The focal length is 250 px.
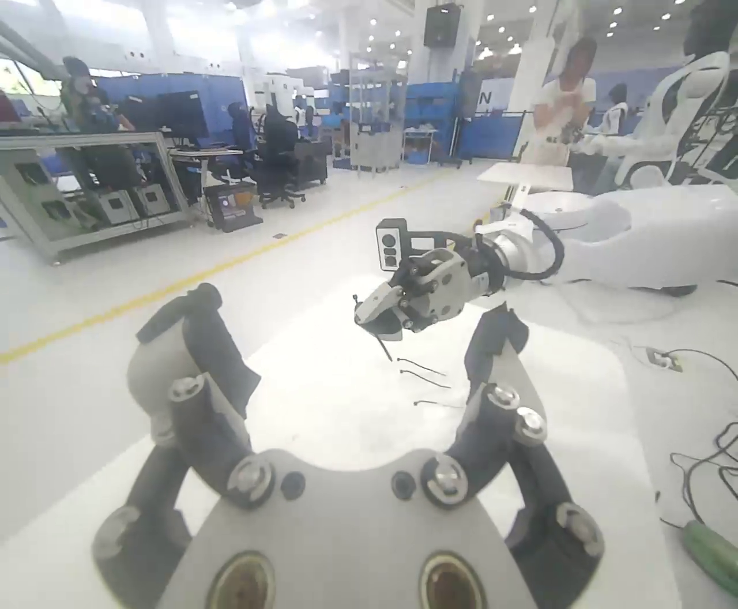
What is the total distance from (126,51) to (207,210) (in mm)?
3112

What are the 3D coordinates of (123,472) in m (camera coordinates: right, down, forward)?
(-0.312, 0.228, 0.346)

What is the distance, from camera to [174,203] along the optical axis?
2734mm

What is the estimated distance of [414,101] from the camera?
209.27 inches

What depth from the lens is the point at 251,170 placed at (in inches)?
134.63

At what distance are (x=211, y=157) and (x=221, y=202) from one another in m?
0.614

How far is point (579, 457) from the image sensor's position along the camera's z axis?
0.346m

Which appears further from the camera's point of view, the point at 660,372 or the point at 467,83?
the point at 467,83

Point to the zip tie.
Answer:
(383,347)

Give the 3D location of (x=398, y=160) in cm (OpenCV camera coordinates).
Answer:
(96.1, -310.3, 562.5)

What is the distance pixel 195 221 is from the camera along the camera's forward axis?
2.979 meters

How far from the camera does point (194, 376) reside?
8.0cm

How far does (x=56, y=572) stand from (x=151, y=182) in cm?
323.6

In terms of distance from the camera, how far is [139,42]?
367.3 centimetres

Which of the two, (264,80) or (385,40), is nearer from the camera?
(264,80)

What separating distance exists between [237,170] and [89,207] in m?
1.539

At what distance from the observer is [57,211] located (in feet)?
6.967

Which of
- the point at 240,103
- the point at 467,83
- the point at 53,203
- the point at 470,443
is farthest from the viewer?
the point at 467,83
